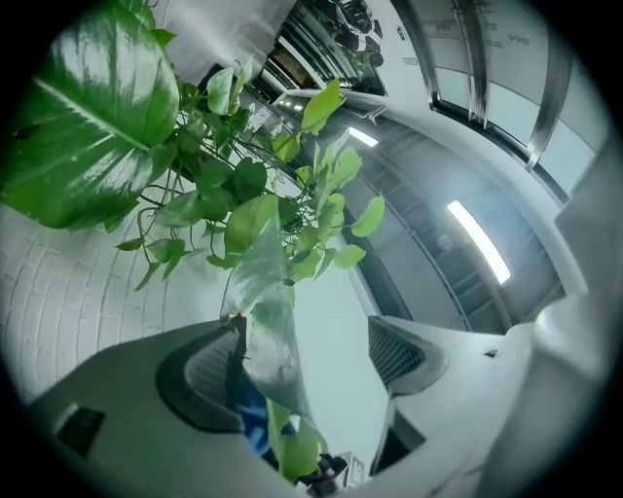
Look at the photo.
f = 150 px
Please report the distance between the lens and the surface at [365, 134].
Answer:
About 2.69 meters.
ok so the surface at [362, 323] and the surface at [408, 268], which one is further away from the camera in this shot
Answer:
The surface at [408, 268].
Is the surface at [325, 284] further back in the scene than the surface at [389, 174]? True or false?
Answer:
False.
